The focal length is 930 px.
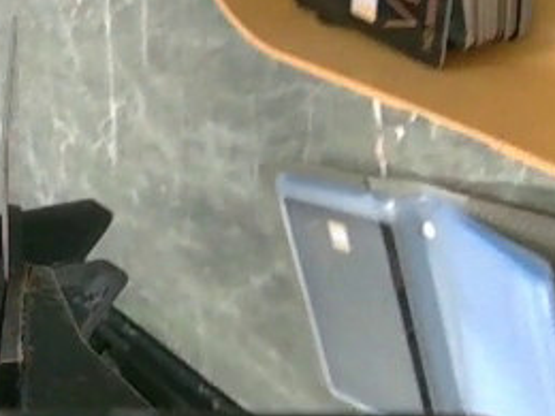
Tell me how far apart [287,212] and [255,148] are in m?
0.037

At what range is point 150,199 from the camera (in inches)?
18.62

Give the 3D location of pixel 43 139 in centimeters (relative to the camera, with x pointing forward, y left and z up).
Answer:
(55.5, 14.3, 4.2)

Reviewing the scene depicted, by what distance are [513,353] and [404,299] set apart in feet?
0.180

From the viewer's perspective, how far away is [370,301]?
1.110ft

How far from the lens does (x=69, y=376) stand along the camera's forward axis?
91 mm

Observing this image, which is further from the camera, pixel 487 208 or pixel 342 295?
pixel 342 295

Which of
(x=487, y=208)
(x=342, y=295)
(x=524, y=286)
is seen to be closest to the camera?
(x=524, y=286)

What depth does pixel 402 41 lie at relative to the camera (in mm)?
250

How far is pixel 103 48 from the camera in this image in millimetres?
442

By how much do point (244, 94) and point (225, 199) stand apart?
0.063m

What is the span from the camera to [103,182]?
51.1 centimetres

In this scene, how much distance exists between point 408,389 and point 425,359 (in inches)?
0.75

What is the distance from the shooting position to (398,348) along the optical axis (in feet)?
1.110

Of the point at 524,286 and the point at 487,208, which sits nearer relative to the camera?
the point at 524,286

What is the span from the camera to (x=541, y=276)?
25.2 centimetres

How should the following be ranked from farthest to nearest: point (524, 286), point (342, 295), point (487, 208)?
point (342, 295) > point (487, 208) > point (524, 286)

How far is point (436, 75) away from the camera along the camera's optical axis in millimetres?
244

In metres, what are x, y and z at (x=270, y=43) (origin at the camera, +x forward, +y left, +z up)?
(0.265, 0.003, 0.046)

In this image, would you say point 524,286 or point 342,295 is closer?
point 524,286

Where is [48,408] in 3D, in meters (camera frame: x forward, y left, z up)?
(0.083, 0.021, -0.018)

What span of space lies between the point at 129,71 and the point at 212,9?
0.088 meters

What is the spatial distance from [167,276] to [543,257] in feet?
0.825
